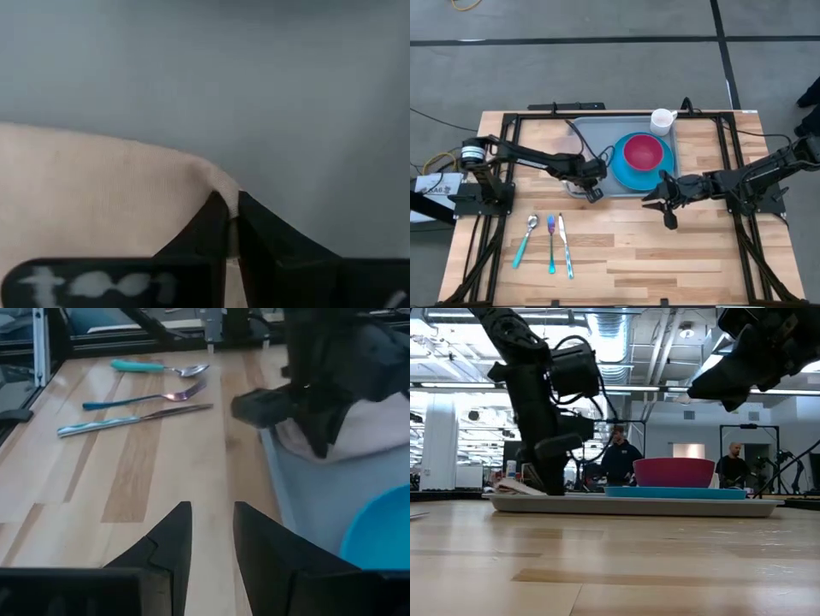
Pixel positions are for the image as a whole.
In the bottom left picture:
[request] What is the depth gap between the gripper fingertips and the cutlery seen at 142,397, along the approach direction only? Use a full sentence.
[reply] Along where the gripper points, the separation between its tips and the cutlery seen at 142,397 is 360 millimetres.
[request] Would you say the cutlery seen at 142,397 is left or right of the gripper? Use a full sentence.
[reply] Aligning the TCP with the cutlery seen at 142,397 requires a shift to the left.
